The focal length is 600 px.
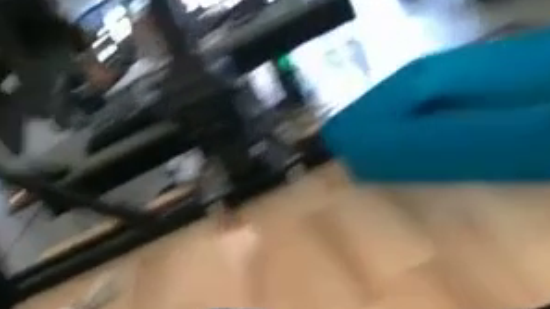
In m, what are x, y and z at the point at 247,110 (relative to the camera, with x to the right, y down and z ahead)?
(-0.037, -0.052, 0.745)

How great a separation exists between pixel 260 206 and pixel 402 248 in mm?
242

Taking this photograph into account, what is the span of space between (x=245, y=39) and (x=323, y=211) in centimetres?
57.4

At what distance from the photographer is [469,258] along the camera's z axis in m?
0.441

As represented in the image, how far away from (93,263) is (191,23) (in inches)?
12.62

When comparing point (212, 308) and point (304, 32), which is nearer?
point (212, 308)

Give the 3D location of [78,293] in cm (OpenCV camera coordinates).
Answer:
(-23.4, 16.4, 67.7)

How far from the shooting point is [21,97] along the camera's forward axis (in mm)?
377

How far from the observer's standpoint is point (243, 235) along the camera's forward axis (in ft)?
2.095

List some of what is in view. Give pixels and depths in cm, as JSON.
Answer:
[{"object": "blue box", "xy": [506, 87], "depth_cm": 67.4}]

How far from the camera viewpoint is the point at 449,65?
724mm

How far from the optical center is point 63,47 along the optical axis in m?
0.391

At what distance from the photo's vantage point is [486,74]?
0.690 m

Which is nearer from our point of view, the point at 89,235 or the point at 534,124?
the point at 534,124

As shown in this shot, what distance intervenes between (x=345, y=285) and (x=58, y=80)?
0.856 ft

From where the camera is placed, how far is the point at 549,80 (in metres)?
0.637

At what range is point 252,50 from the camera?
1121 mm

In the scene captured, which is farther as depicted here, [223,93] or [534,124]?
[223,93]
